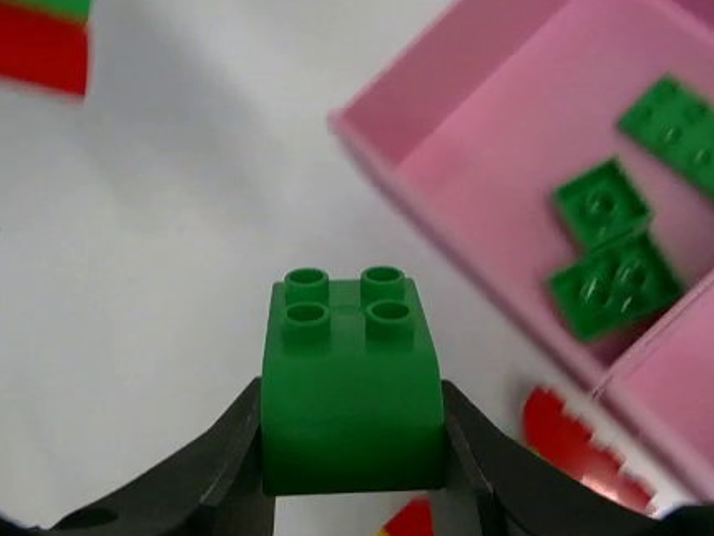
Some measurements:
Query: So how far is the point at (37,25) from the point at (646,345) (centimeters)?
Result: 20.2 cm.
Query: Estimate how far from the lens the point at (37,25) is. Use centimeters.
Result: 16.2 cm.
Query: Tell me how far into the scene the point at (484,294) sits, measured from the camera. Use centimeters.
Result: 30.4 cm.
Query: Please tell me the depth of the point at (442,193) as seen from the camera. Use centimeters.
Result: 32.2 cm.
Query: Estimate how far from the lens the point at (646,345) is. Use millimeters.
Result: 216 mm.
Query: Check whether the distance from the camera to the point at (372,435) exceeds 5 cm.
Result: Yes.
